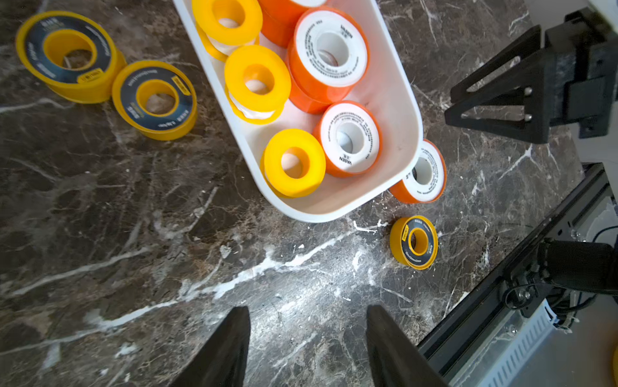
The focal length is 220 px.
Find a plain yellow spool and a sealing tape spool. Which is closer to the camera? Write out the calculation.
Plain yellow spool: at (294, 141), depth ≈ 19.5 cm
Sealing tape spool: at (146, 78), depth ≈ 17.0 cm
Compare the depths: 17.0 < 19.5
Closer to the camera: sealing tape spool
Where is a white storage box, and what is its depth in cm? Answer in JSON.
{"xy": [383, 93], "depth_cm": 21.8}
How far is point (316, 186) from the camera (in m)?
0.199
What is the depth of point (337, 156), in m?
0.211
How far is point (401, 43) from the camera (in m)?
0.296
